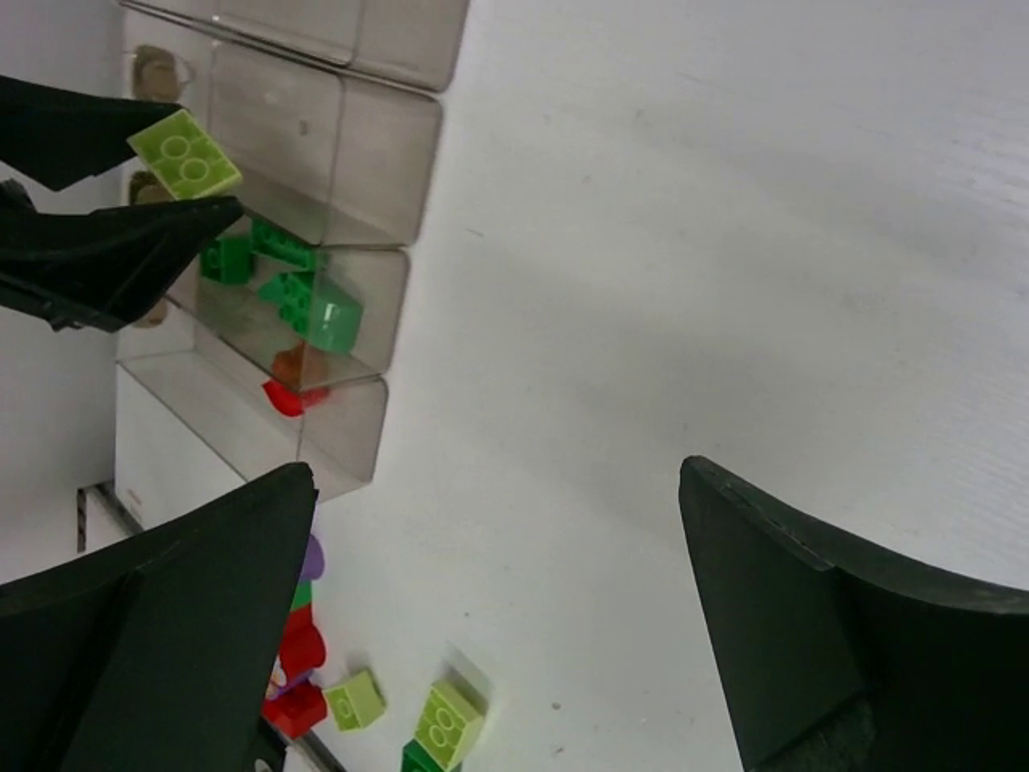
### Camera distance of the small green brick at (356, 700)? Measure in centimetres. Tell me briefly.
The small green brick at (356, 700) lies at roughly 42.2 centimetres from the camera.

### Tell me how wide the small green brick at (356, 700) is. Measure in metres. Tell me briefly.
In reality, the small green brick at (356, 700) is 0.034 metres wide.

